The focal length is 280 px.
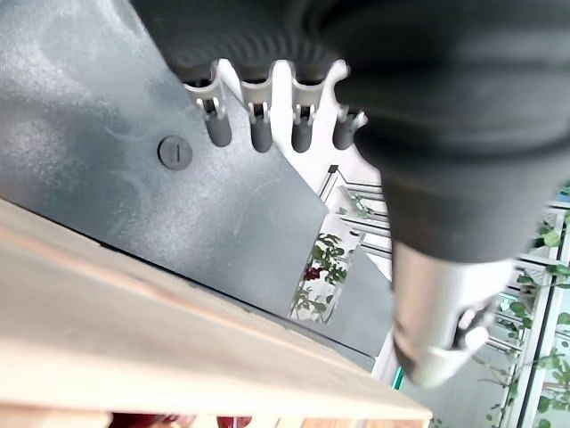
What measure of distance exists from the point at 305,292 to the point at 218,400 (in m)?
0.304

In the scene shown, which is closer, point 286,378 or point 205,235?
point 286,378

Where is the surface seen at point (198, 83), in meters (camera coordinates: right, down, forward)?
(-0.039, -0.062, 0.118)

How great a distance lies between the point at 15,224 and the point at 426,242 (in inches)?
6.12

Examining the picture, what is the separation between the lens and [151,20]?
7.0cm

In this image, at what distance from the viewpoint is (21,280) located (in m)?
0.070

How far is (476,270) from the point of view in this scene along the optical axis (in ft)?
0.221

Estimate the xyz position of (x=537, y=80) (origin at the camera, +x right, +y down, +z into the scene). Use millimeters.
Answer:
(38, -23, 43)

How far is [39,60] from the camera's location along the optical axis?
0.482ft

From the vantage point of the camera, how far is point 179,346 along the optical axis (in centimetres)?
8.6

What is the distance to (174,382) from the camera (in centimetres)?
6.8

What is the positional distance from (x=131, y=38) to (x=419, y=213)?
21.0 centimetres

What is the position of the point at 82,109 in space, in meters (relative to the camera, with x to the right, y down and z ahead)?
(-0.123, -0.071, 0.165)

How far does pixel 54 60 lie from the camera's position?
0.498 feet

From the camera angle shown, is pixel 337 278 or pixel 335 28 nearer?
pixel 335 28

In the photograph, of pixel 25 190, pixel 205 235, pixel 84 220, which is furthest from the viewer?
pixel 205 235

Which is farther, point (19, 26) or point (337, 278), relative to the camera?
point (337, 278)

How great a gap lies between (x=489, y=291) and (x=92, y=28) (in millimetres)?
231

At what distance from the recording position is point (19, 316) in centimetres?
5.5

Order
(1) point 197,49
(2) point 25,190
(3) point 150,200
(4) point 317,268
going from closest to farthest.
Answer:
(1) point 197,49, (2) point 25,190, (3) point 150,200, (4) point 317,268

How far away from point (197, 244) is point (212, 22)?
0.635ft

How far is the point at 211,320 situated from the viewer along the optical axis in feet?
0.489
